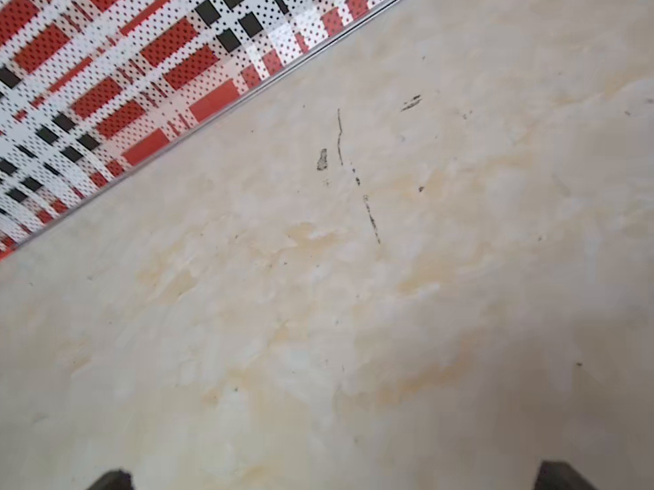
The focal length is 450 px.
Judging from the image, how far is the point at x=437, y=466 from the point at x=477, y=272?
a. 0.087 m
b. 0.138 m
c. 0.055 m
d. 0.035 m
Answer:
a. 0.087 m
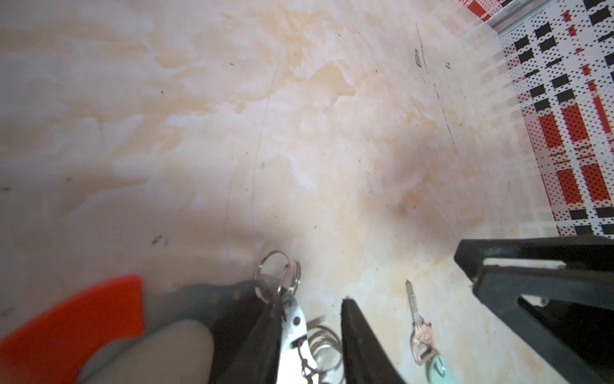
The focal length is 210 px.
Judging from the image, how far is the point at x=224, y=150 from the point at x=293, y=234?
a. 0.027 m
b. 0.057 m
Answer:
b. 0.057 m
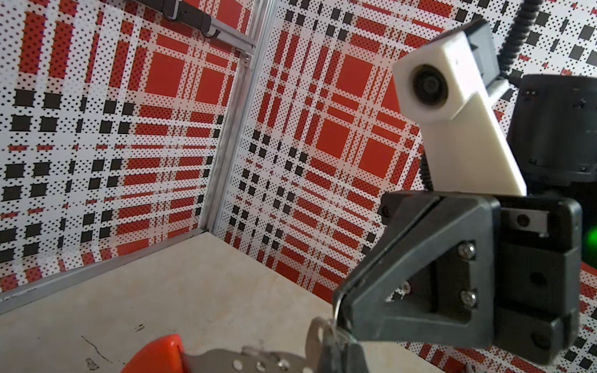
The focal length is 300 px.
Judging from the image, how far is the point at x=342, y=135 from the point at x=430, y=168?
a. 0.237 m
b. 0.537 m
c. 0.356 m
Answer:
b. 0.537 m
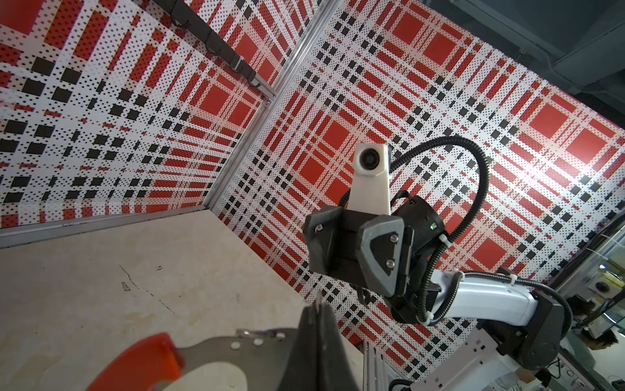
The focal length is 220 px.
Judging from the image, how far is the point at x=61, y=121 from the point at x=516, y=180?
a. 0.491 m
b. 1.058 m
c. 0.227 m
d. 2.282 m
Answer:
b. 1.058 m
